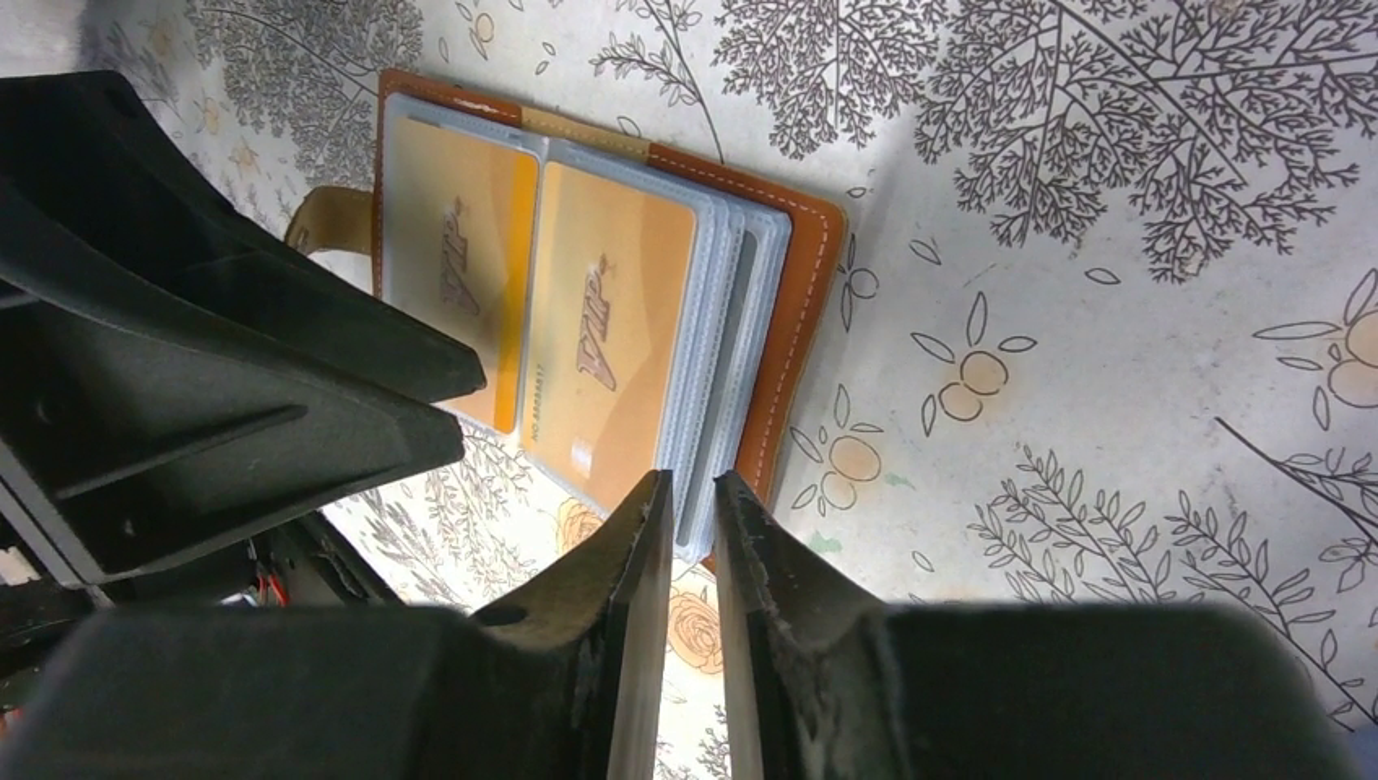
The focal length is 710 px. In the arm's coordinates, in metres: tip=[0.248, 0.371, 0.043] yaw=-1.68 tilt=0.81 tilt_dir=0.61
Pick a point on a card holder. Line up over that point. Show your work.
Card holder: at (806, 311)
Where the gripper would land: (758, 445)
Offset right in the picture ≈ 0.011 m
Offset up in the picture ≈ 0.034 m
Picture right, in the arm's axes = (cos(yaw), sin(yaw)) = (cos(-1.68), sin(-1.68)) = (-0.109, -0.994)
Picture up, in the arm's axes = (-sin(yaw), cos(yaw)) = (0.994, -0.109)
Move = offset right · picture right + offset up · picture up = 0.011 · (-0.109, -0.994) + 0.034 · (0.994, -0.109) = (0.033, -0.015) m
Goal = tip + move = (0.248, 0.371) + (0.033, -0.015) = (0.281, 0.356) m
Distance to move = √(0.033² + (-0.015)²) = 0.036 m
Lined up to begin with (within 0.02 m)? 0.036 ≥ 0.02, so no
